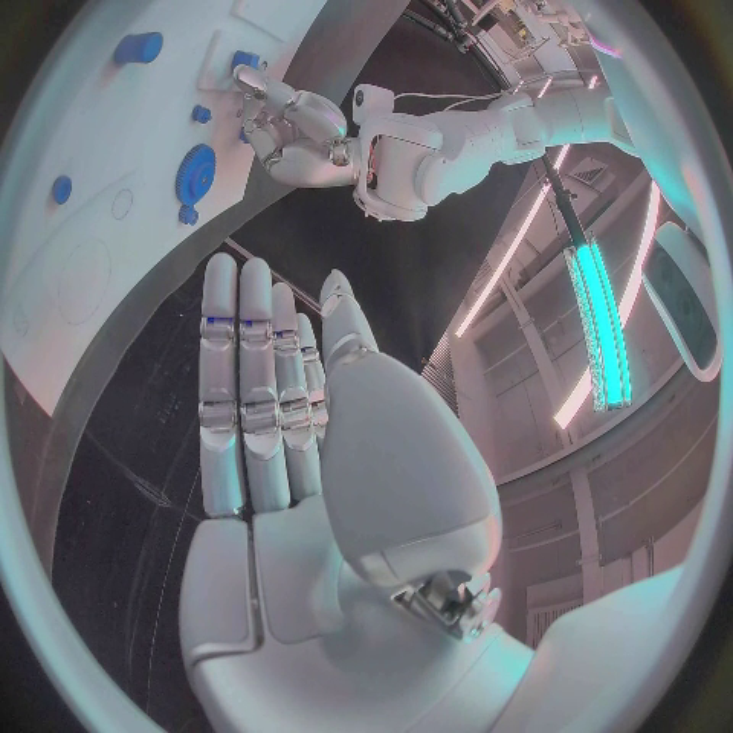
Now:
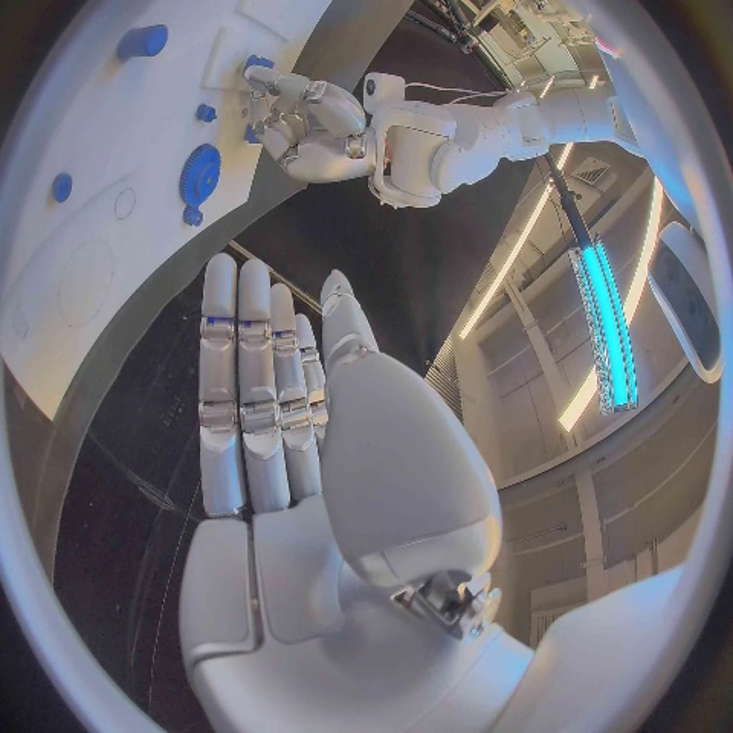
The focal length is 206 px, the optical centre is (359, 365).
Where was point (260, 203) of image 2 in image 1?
[254, 202]
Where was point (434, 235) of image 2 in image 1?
[430, 234]
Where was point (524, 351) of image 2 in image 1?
[520, 350]
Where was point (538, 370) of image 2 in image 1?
[533, 368]
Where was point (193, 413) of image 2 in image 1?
[190, 410]
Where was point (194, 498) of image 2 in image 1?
[191, 494]
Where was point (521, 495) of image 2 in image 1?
[517, 492]
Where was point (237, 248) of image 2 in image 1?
[235, 247]
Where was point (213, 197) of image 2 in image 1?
[208, 196]
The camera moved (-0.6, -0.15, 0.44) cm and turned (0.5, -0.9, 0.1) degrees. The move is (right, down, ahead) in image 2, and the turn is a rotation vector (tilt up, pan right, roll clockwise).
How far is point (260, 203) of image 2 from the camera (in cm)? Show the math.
Same point in image 1: (254, 202)
Lens distortion: too large to triangulate
Estimated depth ≈ 37.9 cm
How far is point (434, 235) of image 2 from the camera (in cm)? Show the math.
Same point in image 1: (430, 234)
Lens distortion: too large to triangulate
Estimated depth ≈ 105.0 cm
